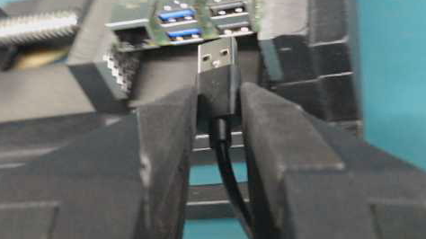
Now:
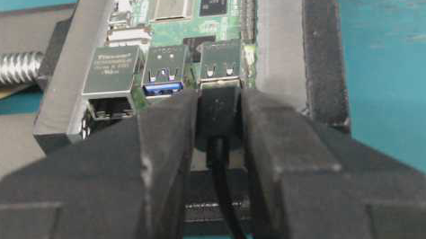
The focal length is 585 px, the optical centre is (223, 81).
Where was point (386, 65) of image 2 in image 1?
[404, 10]
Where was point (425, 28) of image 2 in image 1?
out of view
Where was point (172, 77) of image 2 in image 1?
[184, 5]
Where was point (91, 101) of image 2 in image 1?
[115, 33]
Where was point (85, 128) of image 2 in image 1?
[112, 59]
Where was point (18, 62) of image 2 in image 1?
[59, 16]
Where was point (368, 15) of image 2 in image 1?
out of view
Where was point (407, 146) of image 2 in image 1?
[420, 78]
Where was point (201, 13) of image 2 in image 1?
out of view
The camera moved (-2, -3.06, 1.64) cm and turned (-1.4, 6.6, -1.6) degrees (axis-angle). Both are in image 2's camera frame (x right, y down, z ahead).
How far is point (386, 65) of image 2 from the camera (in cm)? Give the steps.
Match in image 1: (404, 10)
Lens distortion: small
Without the rotation = (404, 10) rotated by (1.4, -6.6, 1.6) degrees = (335, 2)
Shift in y = 2 − 65 = -63 px
Pixels from centre = 2 − 81 = -79 px
Depth = (focal length × move down − pixels from centre × move ahead) / shift = (585 × (-3.06) − (-79) × 1.64) / (-63) = (-1790.1 − (-129.56)) / (-63) = -1660.54 / (-63) = 26.4 cm
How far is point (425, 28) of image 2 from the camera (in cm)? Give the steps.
Match in image 1: out of view, so can't triangulate
Depth ≈ 27.4 cm
